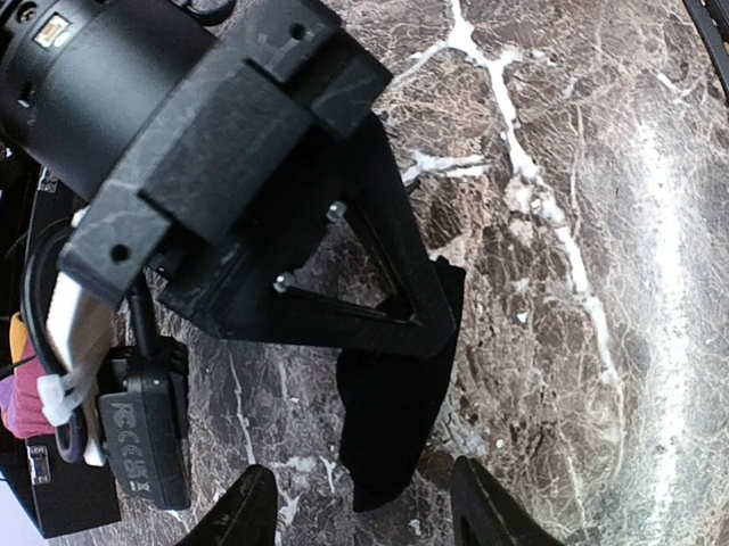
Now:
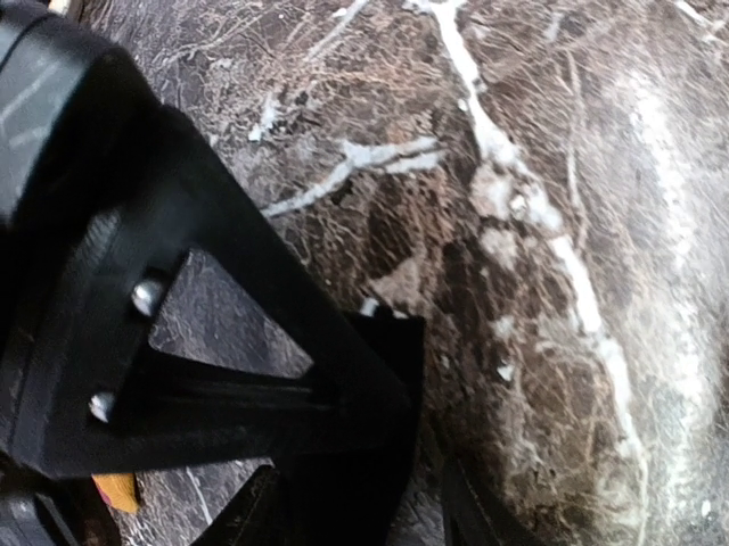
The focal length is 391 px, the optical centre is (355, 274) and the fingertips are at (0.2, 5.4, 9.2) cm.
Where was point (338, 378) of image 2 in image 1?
[420, 295]
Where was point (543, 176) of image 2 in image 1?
[554, 187]
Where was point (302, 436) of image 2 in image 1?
[392, 337]
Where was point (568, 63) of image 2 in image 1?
[577, 113]
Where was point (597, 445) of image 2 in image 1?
[586, 373]
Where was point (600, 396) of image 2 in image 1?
[587, 336]
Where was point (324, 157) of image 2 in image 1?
[399, 161]
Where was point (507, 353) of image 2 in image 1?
[524, 303]
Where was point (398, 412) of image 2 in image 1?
[448, 329]
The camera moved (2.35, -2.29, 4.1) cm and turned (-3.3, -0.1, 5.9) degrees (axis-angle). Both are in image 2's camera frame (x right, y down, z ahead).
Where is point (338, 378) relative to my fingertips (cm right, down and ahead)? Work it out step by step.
In image 1: (420, 295)
Lens distortion: small
Corrected for the turn = (420, 295) rotated by (3.3, 0.1, -5.9) degrees = (421, 266)
Parallax in y = 266 − 378 = -112 px
Pixels from centre = 266 − 274 = -8 px
Depth = (focal length × move down − pixels from centre × move ahead) / parallax = (391 × (-2.29) − (-8) × 4.1) / (-112) = (-895.39 − (-32.8)) / (-112) = -862.59 / (-112) = 7.7 cm
Right of the camera = (x − centre x) × depth / focal length = (338 − 355) × 7.7 / 391 = -0.3 cm
Down from the camera = (y − centre y) × depth / focal length = (378 − 274) × 7.7 / 391 = 2.0 cm
From the fingertips = (right, down, depth) − fingertips = (-0.3, 2.0, 7.7) − (0.2, 5.4, 9.2) = (-0.5, -3.4, -1.5) cm
Between the fingers? no
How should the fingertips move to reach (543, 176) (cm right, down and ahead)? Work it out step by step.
In image 1: (554, 187)
Lens distortion: too large to triangulate
Estimated depth ≈ 8.7 cm
Right of the camera ≈ 4.7 cm
Down from the camera ≈ -2.4 cm
From the fingertips = (right, down, depth) − fingertips = (4.7, -2.4, 8.7) − (0.2, 5.4, 9.2) = (4.5, -7.8, -0.5) cm
Between the fingers? no
